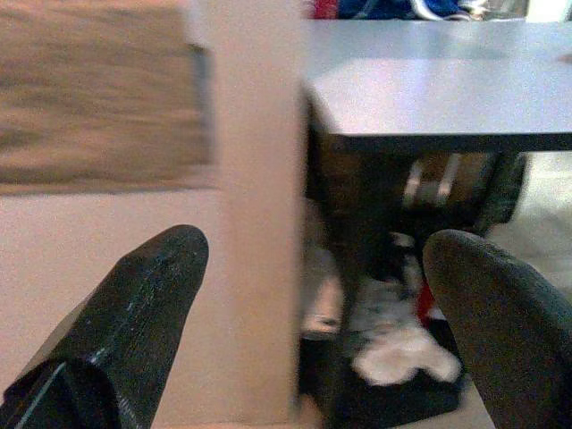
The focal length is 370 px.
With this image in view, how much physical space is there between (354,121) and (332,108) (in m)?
0.031

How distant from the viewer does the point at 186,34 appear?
0.314 meters

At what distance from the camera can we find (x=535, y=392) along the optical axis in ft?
0.213

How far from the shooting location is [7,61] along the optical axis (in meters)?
0.308

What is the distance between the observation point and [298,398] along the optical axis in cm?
80.6

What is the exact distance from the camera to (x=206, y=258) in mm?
104

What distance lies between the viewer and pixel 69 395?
2.20 inches

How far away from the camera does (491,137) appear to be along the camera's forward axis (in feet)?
0.958

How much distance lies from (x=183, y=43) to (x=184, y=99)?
0.166ft

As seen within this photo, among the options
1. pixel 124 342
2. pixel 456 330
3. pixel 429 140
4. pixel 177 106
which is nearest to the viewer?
pixel 124 342

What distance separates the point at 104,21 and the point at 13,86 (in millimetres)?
105

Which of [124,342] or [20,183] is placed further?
[20,183]

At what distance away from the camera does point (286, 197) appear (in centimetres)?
44.0

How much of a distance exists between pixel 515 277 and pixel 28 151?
429 mm

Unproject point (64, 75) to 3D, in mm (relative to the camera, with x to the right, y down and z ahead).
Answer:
(-198, -122, 319)

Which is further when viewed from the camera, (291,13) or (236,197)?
(236,197)

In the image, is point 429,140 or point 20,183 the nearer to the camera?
point 429,140

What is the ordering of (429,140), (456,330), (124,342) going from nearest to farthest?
(124,342), (456,330), (429,140)

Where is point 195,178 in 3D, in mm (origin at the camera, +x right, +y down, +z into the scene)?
(-105, -40, 407)

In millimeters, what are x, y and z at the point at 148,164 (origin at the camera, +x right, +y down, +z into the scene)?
(-149, -52, 387)

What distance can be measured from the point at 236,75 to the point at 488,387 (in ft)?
1.077

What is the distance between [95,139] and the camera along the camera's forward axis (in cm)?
36.0

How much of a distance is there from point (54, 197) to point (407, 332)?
64.3 cm
